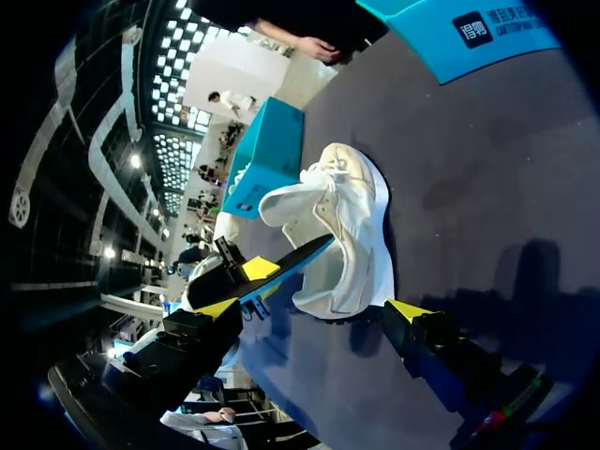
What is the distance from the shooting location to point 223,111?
4863 mm

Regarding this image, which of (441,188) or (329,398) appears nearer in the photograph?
(441,188)

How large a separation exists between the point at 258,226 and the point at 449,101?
691mm

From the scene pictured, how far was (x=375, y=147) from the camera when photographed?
30.9 cm

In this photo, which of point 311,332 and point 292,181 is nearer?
point 311,332

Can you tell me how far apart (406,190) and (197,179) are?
7.925 m

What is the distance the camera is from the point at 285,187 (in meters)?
0.216

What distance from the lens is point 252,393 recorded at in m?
2.119

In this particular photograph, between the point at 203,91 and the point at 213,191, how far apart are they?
11.828 feet

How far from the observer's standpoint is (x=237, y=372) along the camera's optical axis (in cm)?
284.0

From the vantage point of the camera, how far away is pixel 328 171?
0.262 metres

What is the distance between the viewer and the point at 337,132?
16.18 inches

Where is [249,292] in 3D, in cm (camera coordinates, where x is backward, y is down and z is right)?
(-19.4, 6.6, -6.7)

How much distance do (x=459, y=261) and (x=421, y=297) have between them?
2.52 inches

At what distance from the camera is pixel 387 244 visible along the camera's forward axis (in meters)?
0.260

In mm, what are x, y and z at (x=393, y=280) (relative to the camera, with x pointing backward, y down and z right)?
(-233, 65, 103)

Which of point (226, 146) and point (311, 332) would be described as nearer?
point (311, 332)
